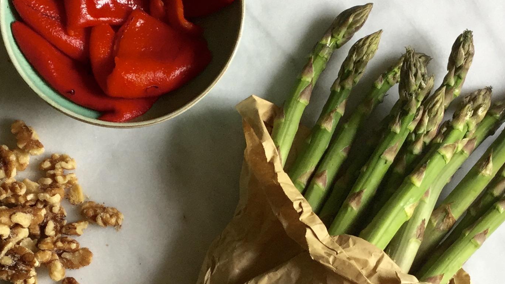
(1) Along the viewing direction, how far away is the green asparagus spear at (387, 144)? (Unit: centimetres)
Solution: approx. 43.9 centimetres
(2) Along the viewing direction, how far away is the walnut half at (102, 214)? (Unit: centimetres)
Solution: approx. 45.9 centimetres
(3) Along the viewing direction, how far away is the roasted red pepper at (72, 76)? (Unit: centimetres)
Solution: approx. 43.0 centimetres
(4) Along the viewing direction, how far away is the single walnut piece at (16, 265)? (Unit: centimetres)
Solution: approx. 45.1 centimetres
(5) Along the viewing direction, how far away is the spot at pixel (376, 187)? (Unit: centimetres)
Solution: approx. 44.3 centimetres
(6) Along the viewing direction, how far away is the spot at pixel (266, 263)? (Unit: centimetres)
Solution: approx. 44.7 centimetres
